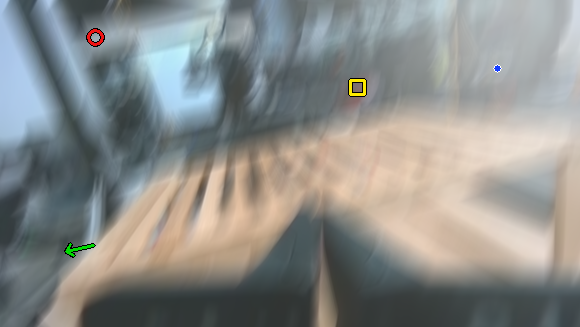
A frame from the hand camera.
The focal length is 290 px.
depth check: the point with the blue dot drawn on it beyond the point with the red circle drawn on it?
no
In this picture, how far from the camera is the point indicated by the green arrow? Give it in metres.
2.81 meters
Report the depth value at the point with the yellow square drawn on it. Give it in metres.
2.90 meters
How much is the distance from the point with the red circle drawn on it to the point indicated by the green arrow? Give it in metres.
2.39 meters
